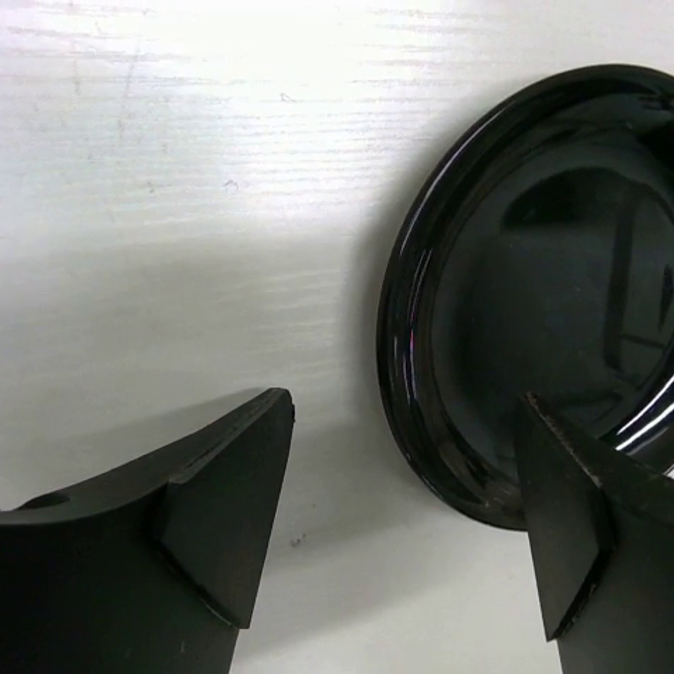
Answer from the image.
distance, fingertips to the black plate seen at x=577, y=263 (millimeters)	79
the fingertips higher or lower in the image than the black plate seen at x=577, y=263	lower
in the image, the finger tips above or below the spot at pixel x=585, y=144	below
